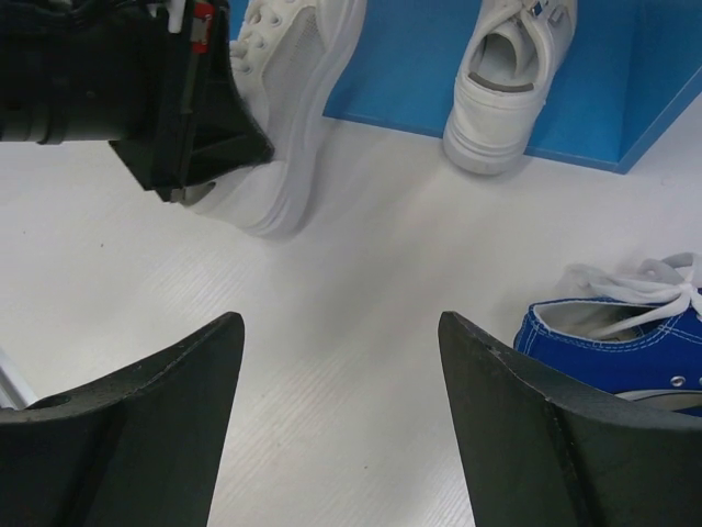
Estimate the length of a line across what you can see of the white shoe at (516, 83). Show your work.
Real span ~ 6.8 cm
Edge pixels: (461, 64), (547, 94)
Span in the image = sqrt((547 - 461)**2 + (94 - 64)**2) = 91 px
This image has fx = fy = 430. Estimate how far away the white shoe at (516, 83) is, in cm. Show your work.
Depth = focal length * real span / span in the image = 430 * 6.8 / 91 = 32.1 cm
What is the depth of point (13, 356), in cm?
36.9
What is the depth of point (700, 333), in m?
0.247
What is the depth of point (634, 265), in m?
0.344
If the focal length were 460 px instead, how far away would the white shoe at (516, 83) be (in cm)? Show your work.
Depth = focal length * real span / span in the image = 460 * 6.8 / 91 = 34.4 cm
